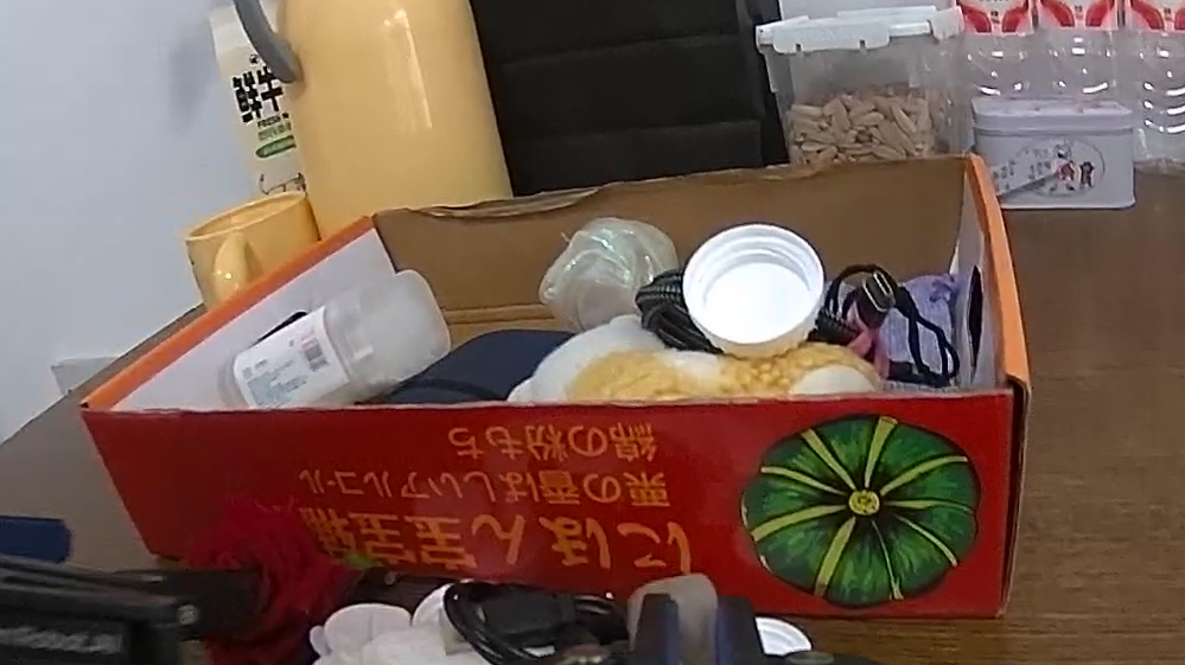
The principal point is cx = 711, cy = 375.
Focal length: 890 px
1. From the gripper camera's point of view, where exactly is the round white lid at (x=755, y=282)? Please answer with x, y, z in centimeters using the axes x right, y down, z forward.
(1.8, -3.7, 26.0)
